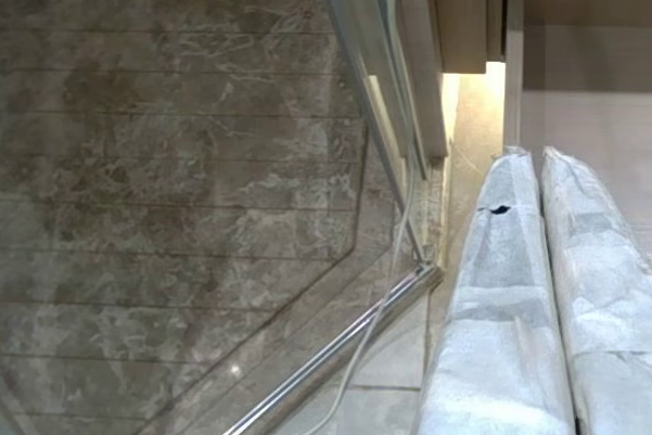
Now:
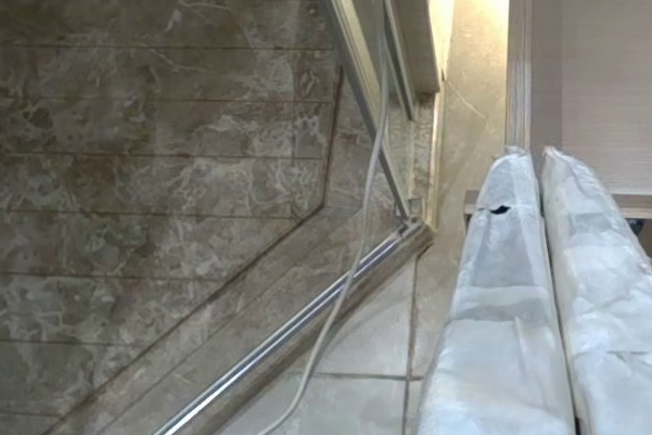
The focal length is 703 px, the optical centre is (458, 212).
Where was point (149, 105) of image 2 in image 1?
[208, 164]
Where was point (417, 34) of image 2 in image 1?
[431, 117]
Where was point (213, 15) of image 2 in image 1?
[258, 87]
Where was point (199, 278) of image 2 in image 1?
[254, 309]
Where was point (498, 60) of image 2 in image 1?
[494, 125]
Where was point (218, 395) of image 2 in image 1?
[274, 403]
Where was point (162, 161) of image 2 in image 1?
[221, 211]
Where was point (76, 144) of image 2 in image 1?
[150, 197]
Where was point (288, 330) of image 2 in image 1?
[327, 351]
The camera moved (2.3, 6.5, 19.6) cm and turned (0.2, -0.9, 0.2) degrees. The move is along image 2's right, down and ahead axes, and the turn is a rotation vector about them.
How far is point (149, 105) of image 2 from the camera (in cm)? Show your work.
Match in image 1: (208, 164)
Lens distortion: small
Without the rotation = (208, 164) rotated by (-0.2, 0.9, -0.2) degrees = (220, 168)
Disparity in x = 220 - 149 = 71 px
Pixels from centre = 220 - 458 = -238 px
Depth = (focal length * move right - pixels from centre * move ahead) / disparity = (703 * 2.3 - (-238) * 19.6) / 71 = (1616.9 - (-4664.8)) / 71 = 6281.7 / 71 = 88.5 cm
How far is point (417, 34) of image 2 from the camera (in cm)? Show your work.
Match in image 1: (431, 117)
Lens distortion: small
Without the rotation = (431, 117) rotated by (-0.2, 0.9, -0.2) degrees = (442, 120)
Disparity in y = 120 - 34 = 86 px
Pixels from centre = 120 - 212 = -92 px
Depth = (focal length * move down - pixels from centre * move ahead) / disparity = (703 * 6.5 - (-92) * 19.6) / 86 = (4569.5 - (-1803.2)) / 86 = 6372.7 / 86 = 74.1 cm
